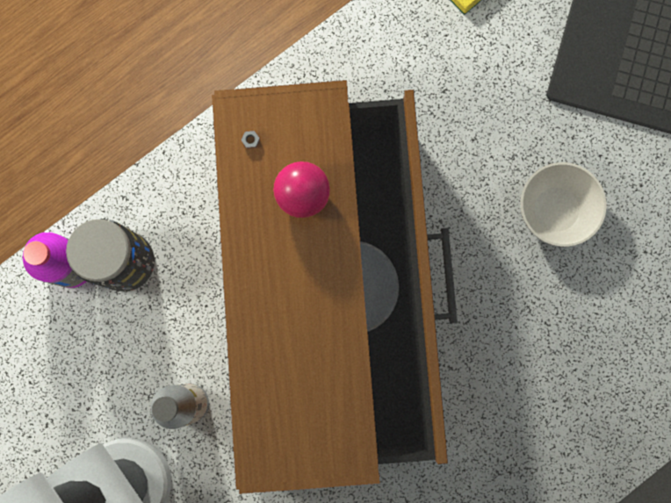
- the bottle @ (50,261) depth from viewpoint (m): 1.152
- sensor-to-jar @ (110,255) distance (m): 1.134
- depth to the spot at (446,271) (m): 1.166
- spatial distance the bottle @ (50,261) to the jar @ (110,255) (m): 0.083
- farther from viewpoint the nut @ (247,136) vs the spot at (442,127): spot at (442,127)
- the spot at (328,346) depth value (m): 1.074
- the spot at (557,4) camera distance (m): 1.304
